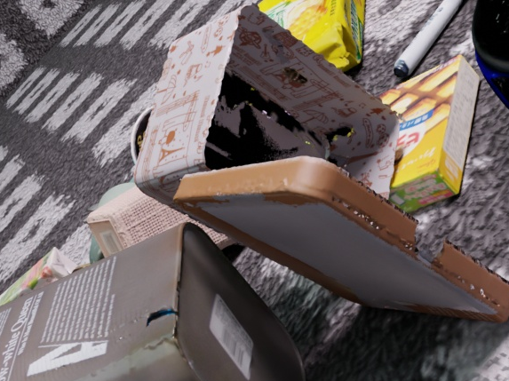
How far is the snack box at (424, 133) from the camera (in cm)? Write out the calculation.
Endpoints: (429, 69), (441, 201)
Real size ≈ 10.5 cm
Apparent size = √((441 - 429)² + (201 - 69)²) = 133 px
Focal length ≈ 820 px
Distance from the camera = focal length · real size / apparent size = 820 · 10.5 / 133 = 64.7 cm
